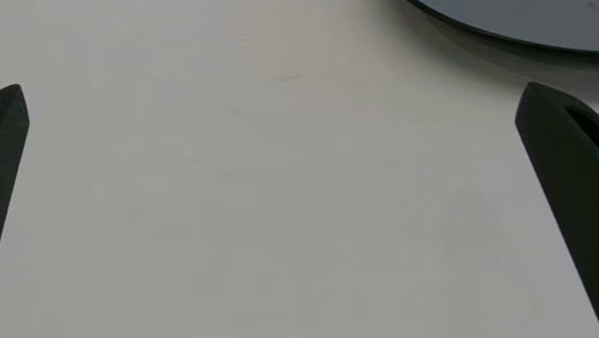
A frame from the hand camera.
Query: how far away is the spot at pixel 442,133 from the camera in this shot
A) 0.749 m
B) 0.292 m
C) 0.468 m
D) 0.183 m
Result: B) 0.292 m
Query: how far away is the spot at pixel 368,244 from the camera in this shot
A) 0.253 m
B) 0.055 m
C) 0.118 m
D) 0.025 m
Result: A) 0.253 m
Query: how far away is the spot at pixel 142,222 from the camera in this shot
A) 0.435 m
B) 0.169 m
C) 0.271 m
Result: C) 0.271 m
